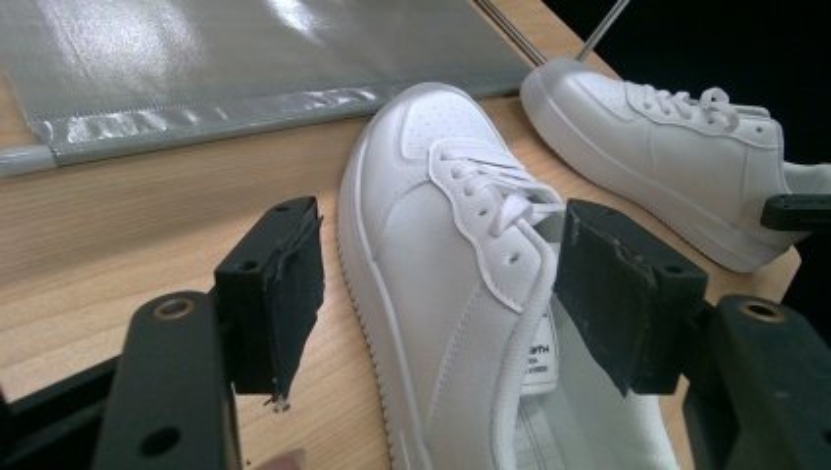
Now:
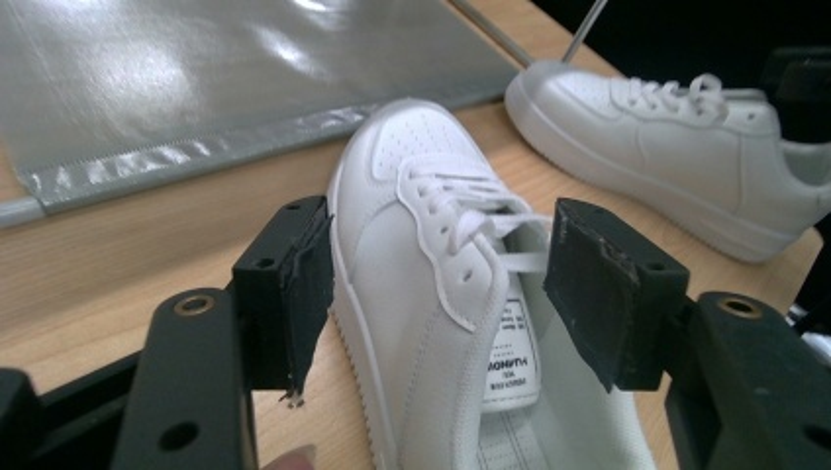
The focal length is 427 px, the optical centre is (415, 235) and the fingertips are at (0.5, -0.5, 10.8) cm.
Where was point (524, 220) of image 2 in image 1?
[555, 210]
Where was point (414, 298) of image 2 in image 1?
[450, 278]
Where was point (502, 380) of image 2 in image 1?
[526, 366]
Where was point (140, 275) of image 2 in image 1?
[155, 236]
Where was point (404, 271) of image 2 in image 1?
[438, 250]
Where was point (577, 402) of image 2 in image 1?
[596, 392]
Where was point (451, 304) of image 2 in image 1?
[497, 285]
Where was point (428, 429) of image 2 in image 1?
[465, 407]
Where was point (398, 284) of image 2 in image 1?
[431, 263]
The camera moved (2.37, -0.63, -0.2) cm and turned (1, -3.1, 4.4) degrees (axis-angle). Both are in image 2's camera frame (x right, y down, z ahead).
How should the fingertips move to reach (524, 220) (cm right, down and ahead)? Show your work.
Match in image 1: (555, 210)
Lens distortion: small
Without the rotation = (555, 210) rotated by (-1, 3.1, -4.4) degrees = (579, 205)
Disparity in x = 579 - 524 = 55 px
Pixels from centre = 579 - 415 = 164 px
Depth = (focal length × move right - pixels from centre × move ahead) / disparity = (427 × 2.37 - 164 × (-0.2)) / 55 = (1011.99 - (-32.8)) / 55 = 1044.79 / 55 = 19.0 cm
Right of the camera = (x - centre x) × depth / focal length = (524 - 415) × 19.0 / 427 = 4.9 cm
Down from the camera = (y - centre y) × depth / focal length = (220 - 235) × 19.0 / 427 = -0.7 cm
Offset = (right, down, depth) - fingertips = (4.9, -0.7, 19.0) - (0.5, -0.5, 10.8) = (4.4, -0.2, 8.2) cm
Between the fingers? no
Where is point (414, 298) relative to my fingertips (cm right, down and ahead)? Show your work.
Match in image 1: (450, 278)
Lens distortion: small
Without the rotation = (450, 278) rotated by (-1, 3.1, -4.4) degrees = (477, 282)
Disparity in x = 477 - 414 = 63 px
Pixels from centre = 477 - 415 = 62 px
Depth = (focal length × move right - pixels from centre × move ahead) / disparity = (427 × 2.37 - 62 × (-0.2)) / 63 = (1011.99 - (-12.4)) / 63 = 1024.39 / 63 = 16.3 cm
Right of the camera = (x - centre x) × depth / focal length = (414 - 415) × 16.3 / 427 = 0.0 cm
Down from the camera = (y - centre y) × depth / focal length = (298 - 235) × 16.3 / 427 = 2.4 cm
Offset = (right, down, depth) - fingertips = (0.0, 2.4, 16.3) - (0.5, -0.5, 10.8) = (-0.5, 2.9, 5.5) cm
Between the fingers? no
